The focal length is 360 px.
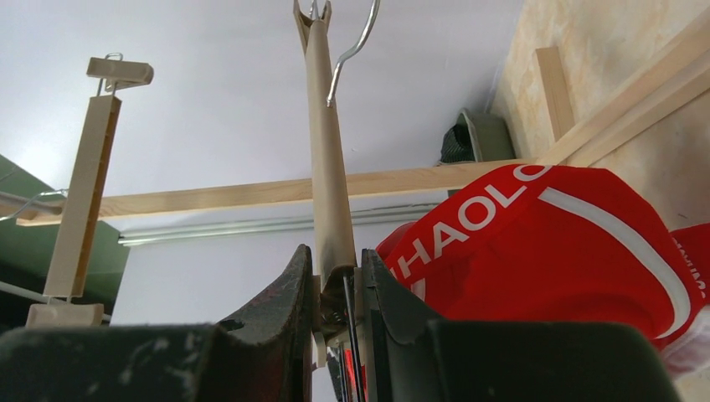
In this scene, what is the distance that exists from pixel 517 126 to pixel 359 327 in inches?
19.13

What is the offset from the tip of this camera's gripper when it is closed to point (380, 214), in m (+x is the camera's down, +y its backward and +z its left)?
(0.009, -0.804, -0.070)

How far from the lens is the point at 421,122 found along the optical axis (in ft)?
2.241

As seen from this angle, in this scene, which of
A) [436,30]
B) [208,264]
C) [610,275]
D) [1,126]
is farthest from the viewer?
[208,264]

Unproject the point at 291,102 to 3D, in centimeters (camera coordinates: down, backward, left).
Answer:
(-17.4, -62.4, 10.9)

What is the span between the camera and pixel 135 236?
988 millimetres

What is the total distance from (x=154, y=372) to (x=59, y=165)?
3.070 feet

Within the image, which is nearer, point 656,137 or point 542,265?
point 542,265

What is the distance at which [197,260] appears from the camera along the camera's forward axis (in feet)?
3.161

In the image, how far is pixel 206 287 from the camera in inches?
36.49

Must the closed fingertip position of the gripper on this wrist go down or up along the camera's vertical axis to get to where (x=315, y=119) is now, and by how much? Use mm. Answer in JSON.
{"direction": "up", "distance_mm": 64}

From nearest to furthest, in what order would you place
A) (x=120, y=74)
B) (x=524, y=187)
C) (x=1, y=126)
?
(x=524, y=187) < (x=120, y=74) < (x=1, y=126)

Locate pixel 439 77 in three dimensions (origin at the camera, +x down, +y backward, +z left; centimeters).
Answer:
(-20.5, -58.7, -13.8)

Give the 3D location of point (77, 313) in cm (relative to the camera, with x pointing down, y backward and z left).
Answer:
(8.8, -28.4, 22.1)

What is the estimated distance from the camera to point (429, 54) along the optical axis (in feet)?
1.796

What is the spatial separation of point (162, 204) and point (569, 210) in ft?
1.227

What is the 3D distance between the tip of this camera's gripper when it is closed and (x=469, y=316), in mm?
74

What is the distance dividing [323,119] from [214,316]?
2.769ft

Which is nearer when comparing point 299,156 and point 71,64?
point 71,64

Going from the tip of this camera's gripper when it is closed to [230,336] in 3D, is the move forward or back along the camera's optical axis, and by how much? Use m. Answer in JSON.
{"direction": "back", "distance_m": 0.115}

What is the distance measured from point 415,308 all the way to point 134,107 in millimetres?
688

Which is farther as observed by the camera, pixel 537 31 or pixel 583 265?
pixel 537 31

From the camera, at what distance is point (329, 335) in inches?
5.06

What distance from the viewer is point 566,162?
1.131 feet

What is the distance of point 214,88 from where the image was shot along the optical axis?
58.8 cm

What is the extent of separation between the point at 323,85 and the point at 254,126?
1.664 ft

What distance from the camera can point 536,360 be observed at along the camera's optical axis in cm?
3.2
